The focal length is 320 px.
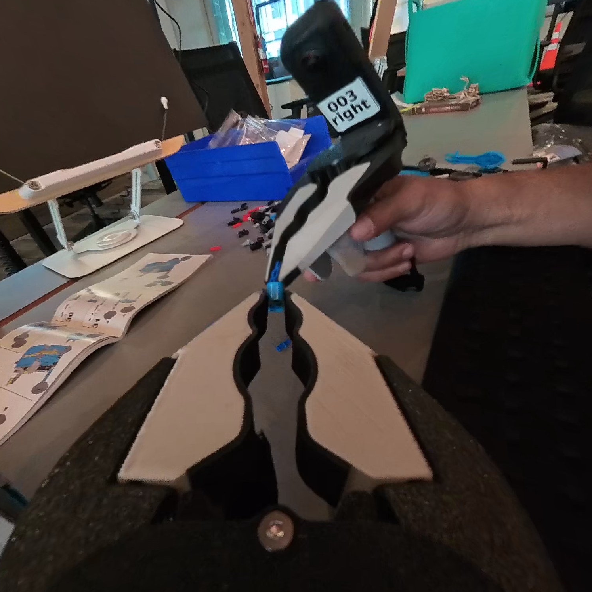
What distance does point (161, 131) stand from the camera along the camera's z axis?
1.772 feet

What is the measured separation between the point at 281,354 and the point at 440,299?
157 mm

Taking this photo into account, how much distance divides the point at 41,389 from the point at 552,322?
0.41 m

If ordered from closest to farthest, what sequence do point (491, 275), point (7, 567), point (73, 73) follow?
point (7, 567) < point (491, 275) < point (73, 73)

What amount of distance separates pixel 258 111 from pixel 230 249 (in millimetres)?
1659

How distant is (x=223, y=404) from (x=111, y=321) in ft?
1.08

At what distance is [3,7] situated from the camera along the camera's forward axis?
0.41 meters

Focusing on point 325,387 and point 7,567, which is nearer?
point 7,567

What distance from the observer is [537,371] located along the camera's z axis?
0.656 ft

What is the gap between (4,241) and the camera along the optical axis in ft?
5.10

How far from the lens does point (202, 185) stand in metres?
0.68

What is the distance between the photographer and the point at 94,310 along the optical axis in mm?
366

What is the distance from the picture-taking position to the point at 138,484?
58 millimetres

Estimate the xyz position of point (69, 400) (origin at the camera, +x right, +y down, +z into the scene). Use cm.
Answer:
(-20.2, 9.4, 26.6)

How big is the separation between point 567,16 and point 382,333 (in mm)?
6346

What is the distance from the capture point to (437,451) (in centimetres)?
6.7

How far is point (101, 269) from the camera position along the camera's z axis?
1.642 feet

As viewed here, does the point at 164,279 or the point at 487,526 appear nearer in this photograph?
the point at 487,526

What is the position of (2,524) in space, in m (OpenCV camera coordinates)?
(-0.132, 0.103, 0.129)

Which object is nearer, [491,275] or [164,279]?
[491,275]

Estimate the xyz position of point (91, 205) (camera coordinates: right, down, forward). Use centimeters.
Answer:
(-157.9, -68.2, 245.9)

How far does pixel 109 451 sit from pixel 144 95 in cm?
61.4

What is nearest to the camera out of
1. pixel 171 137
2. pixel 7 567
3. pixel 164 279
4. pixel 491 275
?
pixel 7 567
